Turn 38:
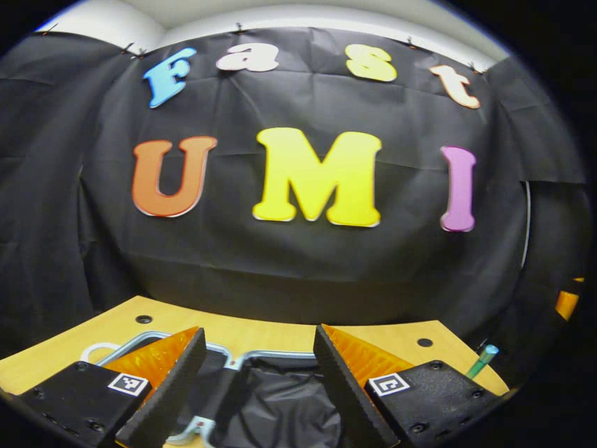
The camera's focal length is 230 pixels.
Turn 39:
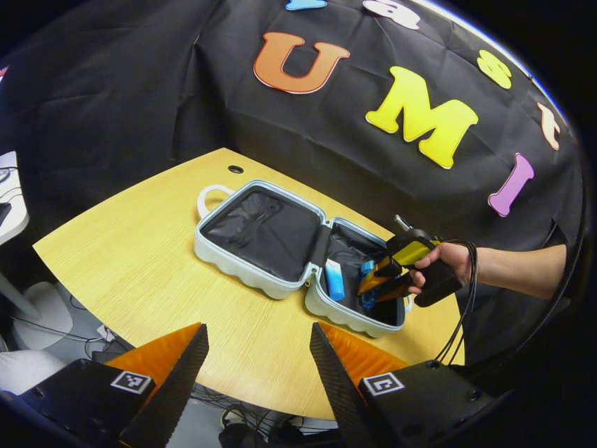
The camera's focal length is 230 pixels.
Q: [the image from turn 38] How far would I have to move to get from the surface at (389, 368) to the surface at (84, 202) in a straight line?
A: approximately 38 inches
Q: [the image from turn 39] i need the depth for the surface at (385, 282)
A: approximately 17 inches
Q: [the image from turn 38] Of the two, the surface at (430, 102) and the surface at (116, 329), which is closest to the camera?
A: the surface at (116, 329)
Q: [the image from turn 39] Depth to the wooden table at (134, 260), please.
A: approximately 12 inches
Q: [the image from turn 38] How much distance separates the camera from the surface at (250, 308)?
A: approximately 24 inches
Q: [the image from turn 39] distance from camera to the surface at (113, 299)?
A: approximately 9 inches
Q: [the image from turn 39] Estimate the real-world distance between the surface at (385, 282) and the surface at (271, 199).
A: approximately 14 inches
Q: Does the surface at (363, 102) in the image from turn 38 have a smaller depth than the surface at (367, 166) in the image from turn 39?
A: yep
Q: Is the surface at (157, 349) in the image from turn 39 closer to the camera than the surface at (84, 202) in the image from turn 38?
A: yep
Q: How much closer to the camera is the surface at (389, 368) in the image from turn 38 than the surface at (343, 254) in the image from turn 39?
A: 19 inches
